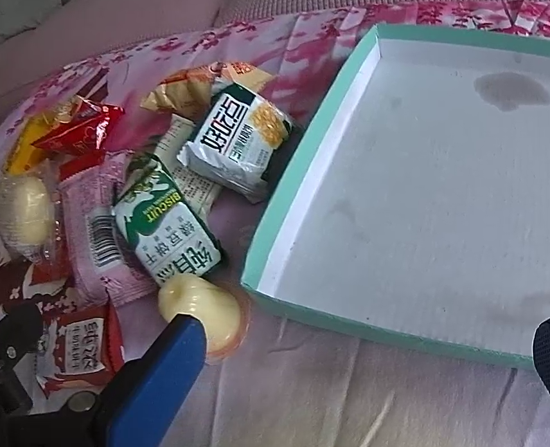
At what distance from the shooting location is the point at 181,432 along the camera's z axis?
0.594 feet

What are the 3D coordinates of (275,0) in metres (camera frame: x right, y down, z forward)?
(-0.012, -0.286, 0.457)

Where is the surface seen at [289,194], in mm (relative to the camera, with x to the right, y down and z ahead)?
(8, -16, 215)

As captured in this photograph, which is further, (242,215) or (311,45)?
(311,45)

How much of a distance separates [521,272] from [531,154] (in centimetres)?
8.3

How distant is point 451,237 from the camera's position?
191 millimetres

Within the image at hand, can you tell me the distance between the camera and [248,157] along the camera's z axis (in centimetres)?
23.6

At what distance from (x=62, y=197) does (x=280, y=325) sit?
0.181m

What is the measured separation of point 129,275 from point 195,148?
0.085m

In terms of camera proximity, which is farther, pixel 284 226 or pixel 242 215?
pixel 242 215

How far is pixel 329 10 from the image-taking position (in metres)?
0.384

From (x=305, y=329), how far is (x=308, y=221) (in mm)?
63

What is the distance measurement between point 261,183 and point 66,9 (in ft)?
3.222

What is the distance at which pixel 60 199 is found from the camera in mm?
259

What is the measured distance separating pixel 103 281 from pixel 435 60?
284mm

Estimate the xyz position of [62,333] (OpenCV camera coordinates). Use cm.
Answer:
(-13.5, 6.7, 21.4)

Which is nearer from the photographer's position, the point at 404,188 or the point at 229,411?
the point at 229,411

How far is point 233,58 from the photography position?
363mm

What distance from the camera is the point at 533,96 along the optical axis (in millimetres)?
226

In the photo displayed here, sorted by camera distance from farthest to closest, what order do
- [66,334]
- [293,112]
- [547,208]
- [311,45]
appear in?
[311,45], [293,112], [66,334], [547,208]

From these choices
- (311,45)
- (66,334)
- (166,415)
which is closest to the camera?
(166,415)

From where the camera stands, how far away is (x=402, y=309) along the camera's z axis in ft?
0.590

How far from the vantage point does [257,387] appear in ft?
0.602
